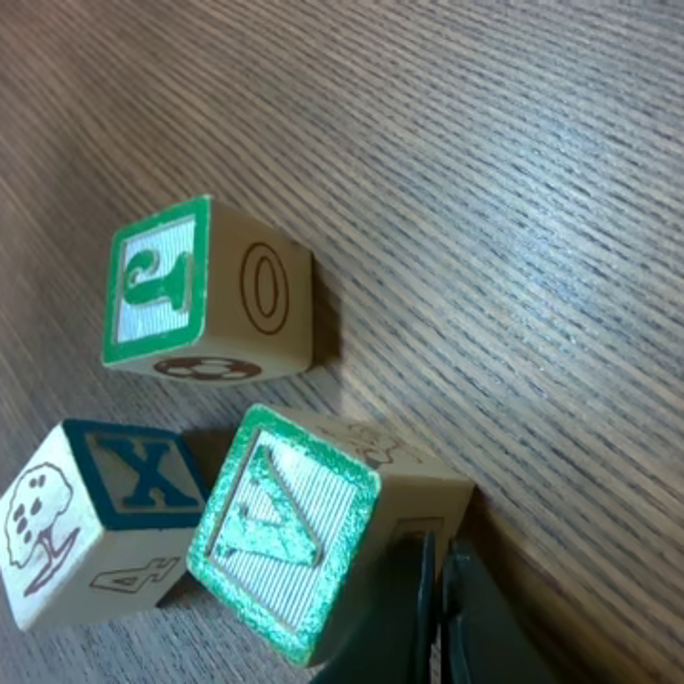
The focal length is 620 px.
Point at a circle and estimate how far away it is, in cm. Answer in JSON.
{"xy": [263, 272], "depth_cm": 12.4}
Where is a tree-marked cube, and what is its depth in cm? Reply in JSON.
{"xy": [208, 303], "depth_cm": 11.1}
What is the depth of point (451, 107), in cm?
13.0
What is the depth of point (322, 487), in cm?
8.8
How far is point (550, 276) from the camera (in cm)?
11.1
